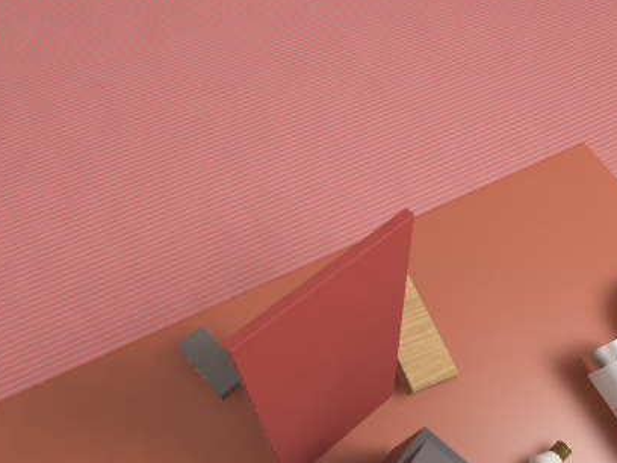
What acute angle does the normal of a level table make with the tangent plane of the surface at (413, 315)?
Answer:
90 degrees
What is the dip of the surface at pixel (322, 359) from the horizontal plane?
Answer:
78 degrees
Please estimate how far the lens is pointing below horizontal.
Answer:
60 degrees
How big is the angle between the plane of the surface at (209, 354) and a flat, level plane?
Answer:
0 degrees
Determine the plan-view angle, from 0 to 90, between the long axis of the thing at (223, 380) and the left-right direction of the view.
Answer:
47 degrees
